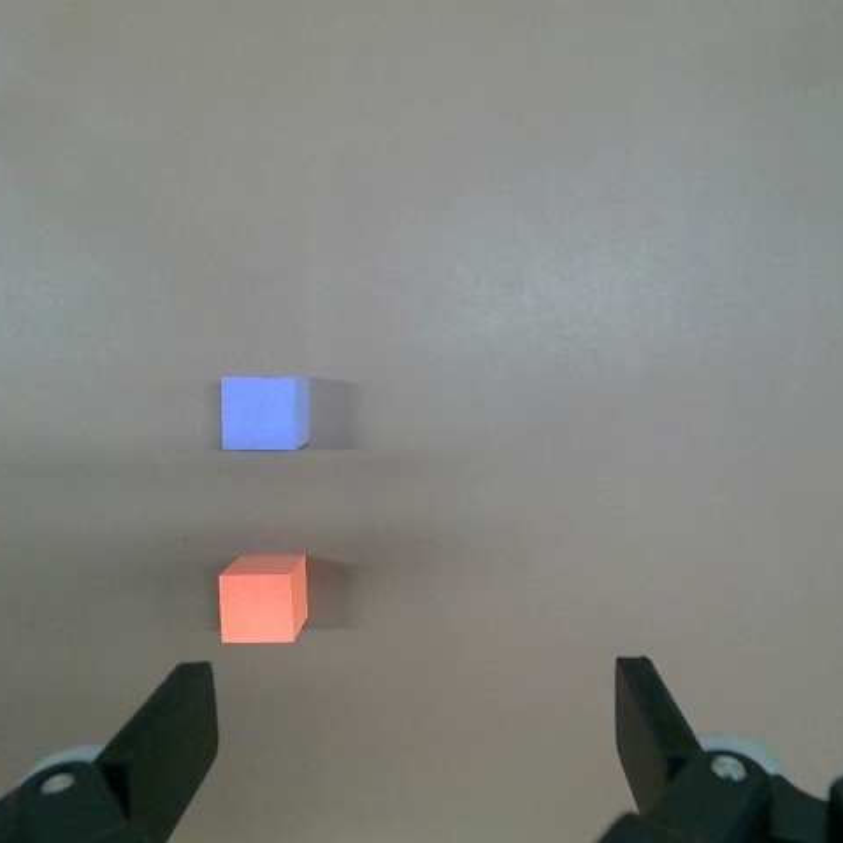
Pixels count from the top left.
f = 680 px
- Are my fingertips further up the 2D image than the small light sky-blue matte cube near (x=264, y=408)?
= no
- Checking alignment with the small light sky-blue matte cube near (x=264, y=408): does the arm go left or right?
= left
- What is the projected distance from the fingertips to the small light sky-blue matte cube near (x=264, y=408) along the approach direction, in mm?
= 399
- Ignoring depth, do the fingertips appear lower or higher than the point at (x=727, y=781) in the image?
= higher
